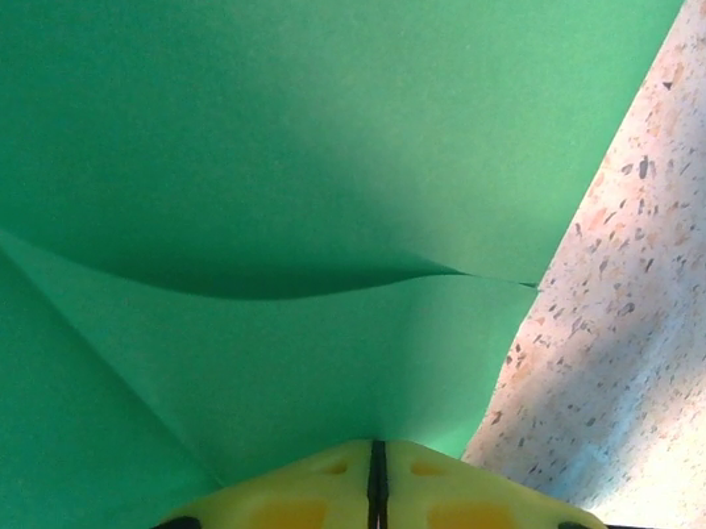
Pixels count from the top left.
I want to know how far the paper @ (281, 133) is from the camera. Measure in meters.
Answer: 0.060 m
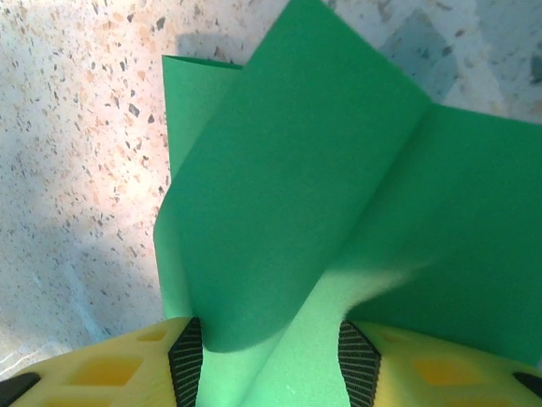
I want to know how far the paper @ (295, 157) is from the camera. Measure in meters.
Answer: 0.077 m
